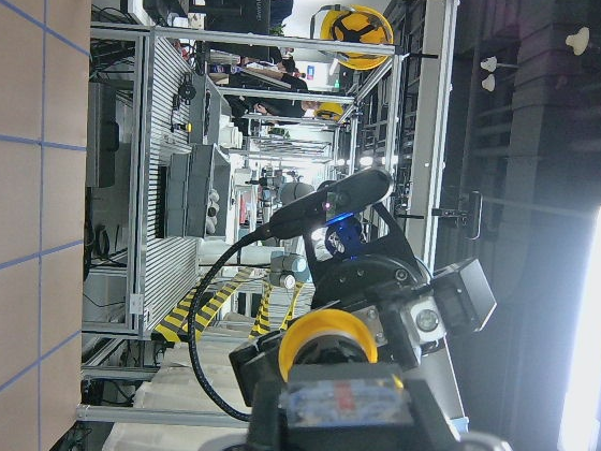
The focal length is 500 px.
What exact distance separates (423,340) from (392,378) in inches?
3.78

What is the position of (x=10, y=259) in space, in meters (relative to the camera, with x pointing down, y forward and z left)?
(0.065, 0.963, 0.561)

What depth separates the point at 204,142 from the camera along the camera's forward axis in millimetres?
2600

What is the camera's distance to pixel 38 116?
103.7 cm

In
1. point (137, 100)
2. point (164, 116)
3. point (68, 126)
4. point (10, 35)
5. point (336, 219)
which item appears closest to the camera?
point (336, 219)

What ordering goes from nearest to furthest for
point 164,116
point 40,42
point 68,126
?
point 40,42 → point 68,126 → point 164,116

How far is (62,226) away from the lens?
118.1 centimetres

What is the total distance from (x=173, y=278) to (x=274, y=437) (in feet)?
7.71

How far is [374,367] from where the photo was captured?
0.487 feet

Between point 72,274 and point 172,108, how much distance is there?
110.8 centimetres

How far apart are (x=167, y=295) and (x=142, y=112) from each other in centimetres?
86.8

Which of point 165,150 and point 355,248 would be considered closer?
point 355,248

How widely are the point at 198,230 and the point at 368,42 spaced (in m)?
1.05

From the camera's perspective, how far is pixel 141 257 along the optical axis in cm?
187.6

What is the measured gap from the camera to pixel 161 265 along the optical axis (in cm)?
215.3

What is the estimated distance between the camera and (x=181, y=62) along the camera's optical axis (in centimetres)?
229.9

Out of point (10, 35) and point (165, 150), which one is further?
point (165, 150)

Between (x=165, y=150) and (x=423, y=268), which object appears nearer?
(x=423, y=268)

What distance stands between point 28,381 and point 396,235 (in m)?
1.02

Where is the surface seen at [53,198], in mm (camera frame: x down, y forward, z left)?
(-62, 1122, 557)

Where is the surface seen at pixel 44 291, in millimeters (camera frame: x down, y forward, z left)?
(147, 1107, 569)

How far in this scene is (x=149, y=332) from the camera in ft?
6.48

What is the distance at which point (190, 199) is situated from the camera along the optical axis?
2072mm
